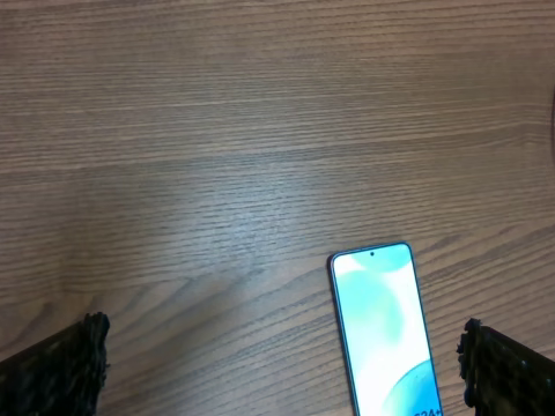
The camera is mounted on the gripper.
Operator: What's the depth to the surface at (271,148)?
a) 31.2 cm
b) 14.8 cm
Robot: a
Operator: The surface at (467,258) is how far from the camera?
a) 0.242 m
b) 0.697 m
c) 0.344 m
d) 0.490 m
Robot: c
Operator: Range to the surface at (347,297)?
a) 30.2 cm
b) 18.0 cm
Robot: a
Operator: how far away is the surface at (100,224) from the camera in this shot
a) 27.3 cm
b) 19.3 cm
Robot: a
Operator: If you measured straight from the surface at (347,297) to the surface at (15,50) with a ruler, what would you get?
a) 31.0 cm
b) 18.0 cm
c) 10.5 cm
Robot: a
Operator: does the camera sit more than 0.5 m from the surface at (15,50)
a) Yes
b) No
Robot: b
